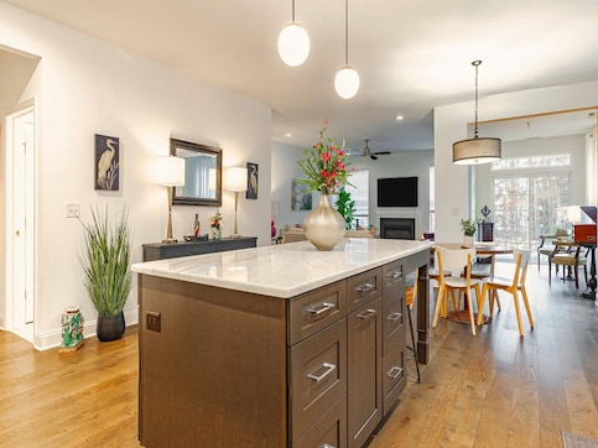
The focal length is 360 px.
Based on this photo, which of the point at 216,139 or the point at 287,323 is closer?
the point at 287,323

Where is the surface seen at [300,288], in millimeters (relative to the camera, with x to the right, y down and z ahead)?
(5, 209, 1133)

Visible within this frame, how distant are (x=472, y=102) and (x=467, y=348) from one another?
3.73 m

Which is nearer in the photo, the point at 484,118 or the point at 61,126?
the point at 61,126

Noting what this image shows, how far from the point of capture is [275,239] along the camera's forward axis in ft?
23.2

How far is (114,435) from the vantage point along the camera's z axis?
182 cm

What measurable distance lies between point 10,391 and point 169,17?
298cm

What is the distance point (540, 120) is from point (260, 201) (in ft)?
17.1

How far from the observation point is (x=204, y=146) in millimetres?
4500

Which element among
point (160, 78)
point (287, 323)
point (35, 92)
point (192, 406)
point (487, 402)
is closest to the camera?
point (287, 323)

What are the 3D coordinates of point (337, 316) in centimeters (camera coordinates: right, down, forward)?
(15, 36, 138)

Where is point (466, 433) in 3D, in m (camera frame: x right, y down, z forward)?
(0.87, 1.09, 1.79)

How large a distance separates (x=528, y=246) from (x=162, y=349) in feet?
30.3

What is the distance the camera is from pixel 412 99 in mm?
5148

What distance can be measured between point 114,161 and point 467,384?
3552 mm

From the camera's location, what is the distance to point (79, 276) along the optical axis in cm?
330

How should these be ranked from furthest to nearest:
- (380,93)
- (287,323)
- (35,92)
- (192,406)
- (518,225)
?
(518,225), (380,93), (35,92), (192,406), (287,323)

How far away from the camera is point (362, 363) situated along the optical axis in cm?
157

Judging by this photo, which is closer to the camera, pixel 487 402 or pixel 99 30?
pixel 487 402

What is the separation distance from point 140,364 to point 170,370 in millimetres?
221

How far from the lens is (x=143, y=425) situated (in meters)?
1.55

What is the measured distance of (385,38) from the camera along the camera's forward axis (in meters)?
3.37

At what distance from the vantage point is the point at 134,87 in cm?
376
